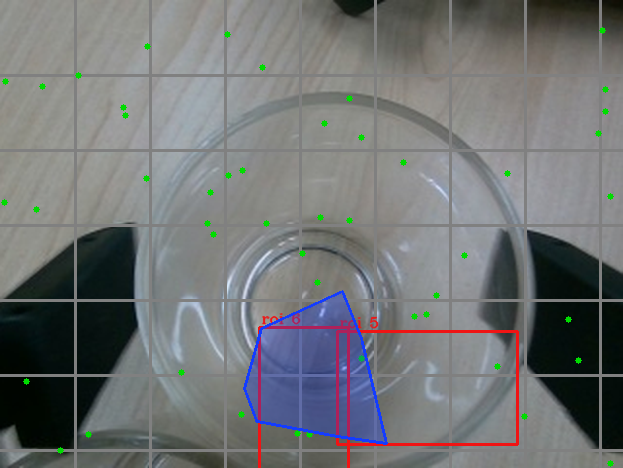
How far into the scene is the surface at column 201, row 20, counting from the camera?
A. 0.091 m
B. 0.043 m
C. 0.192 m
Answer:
C
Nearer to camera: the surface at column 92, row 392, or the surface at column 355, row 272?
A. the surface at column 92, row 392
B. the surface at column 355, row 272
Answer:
A
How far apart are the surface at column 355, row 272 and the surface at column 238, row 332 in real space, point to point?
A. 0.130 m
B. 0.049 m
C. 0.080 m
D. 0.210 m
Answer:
B
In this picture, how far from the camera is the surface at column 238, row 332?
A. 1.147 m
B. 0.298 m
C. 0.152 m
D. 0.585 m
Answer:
C
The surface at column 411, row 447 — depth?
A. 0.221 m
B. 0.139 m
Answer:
B
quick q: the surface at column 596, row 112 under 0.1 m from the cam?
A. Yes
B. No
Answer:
B
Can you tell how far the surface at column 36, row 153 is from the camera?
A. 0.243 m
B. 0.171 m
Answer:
B
